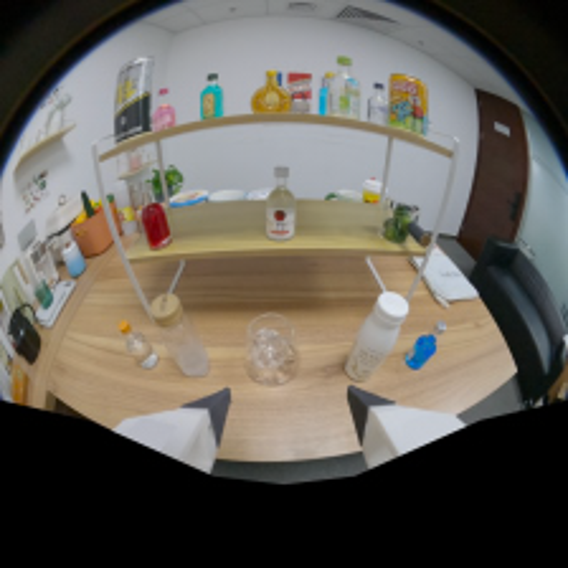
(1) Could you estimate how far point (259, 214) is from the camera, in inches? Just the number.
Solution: 14.6
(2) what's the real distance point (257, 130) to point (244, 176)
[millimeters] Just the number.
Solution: 467
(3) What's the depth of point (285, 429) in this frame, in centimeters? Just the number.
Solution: 25.2
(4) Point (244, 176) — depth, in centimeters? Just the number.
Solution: 188.2
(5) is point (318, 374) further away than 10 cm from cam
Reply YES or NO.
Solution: YES
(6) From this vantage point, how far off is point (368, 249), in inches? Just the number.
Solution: 11.5
